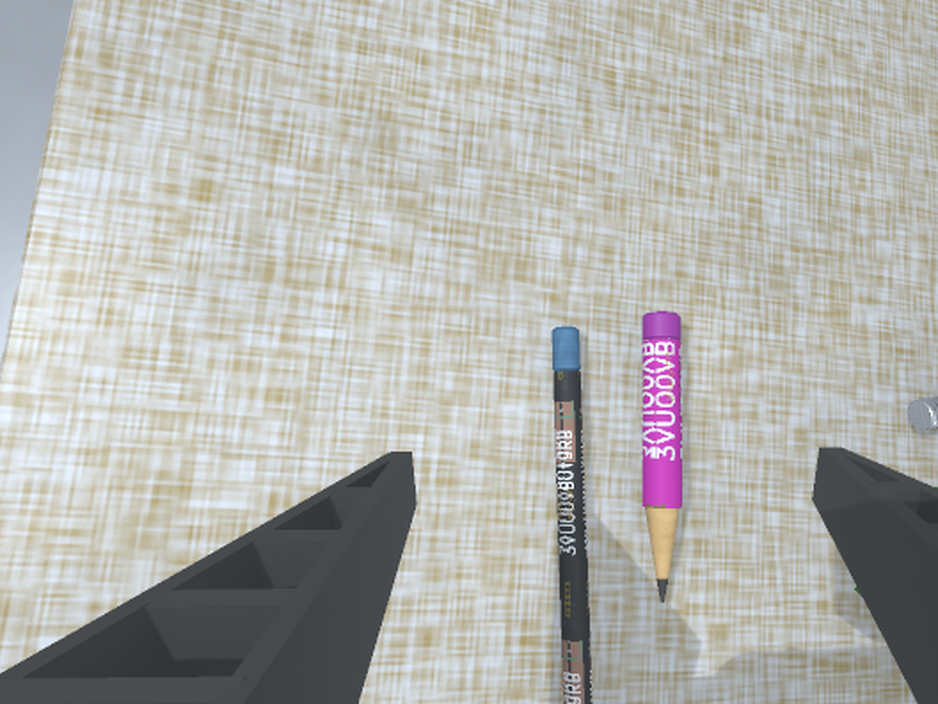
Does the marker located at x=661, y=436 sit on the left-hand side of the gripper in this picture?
no
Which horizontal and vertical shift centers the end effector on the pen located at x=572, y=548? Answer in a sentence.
In its own frame, the gripper should go toward the pen located at x=572, y=548 by 0.7 centimetres to the left and 5.8 centimetres down.
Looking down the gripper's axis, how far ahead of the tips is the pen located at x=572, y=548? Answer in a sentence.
In the gripper's forward direction, the gap from the tips to the pen located at x=572, y=548 measures 5.5 centimetres.
